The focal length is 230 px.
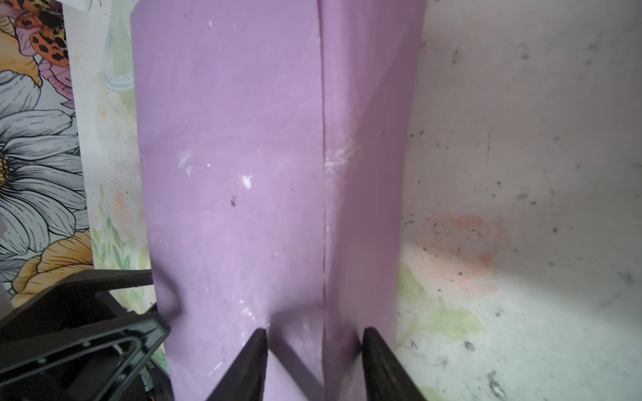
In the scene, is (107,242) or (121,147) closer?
(121,147)

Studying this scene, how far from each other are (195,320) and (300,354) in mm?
74

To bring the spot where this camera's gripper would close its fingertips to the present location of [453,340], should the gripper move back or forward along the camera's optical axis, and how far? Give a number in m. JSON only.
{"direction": "forward", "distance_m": 0.034}

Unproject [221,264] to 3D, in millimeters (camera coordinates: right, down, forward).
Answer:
(-44, 23, 105)

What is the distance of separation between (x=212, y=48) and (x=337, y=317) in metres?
0.108

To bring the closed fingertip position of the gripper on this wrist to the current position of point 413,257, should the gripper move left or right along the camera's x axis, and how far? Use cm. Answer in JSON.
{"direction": "right", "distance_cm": 6.0}

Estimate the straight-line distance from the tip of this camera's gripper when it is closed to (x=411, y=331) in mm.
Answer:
79

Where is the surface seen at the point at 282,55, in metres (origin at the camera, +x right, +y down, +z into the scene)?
(-0.011, -0.047, 0.072)

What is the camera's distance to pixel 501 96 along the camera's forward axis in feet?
0.343

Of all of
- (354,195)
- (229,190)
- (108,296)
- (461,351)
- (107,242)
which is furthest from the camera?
(107,242)

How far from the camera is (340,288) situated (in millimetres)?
77

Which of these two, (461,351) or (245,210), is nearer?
(245,210)

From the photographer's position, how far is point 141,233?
340 mm

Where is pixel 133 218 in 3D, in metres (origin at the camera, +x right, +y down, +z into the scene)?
(-0.282, 0.008, 0.348)

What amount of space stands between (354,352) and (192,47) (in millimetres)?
138

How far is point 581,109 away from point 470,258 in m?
0.073

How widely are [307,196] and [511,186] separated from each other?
0.333 feet

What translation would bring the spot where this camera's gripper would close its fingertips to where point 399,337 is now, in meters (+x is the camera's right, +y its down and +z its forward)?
(0.055, 0.024, 0.050)

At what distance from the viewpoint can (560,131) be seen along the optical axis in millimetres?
96

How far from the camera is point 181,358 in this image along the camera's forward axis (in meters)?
0.144

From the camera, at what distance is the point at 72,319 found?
0.154 metres

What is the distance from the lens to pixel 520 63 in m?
0.100

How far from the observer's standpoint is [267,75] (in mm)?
77

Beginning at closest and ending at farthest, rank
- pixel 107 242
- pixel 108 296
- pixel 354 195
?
pixel 354 195, pixel 108 296, pixel 107 242

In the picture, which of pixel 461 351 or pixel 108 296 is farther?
pixel 108 296

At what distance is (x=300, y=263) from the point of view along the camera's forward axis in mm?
79

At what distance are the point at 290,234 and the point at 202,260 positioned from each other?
0.061 metres
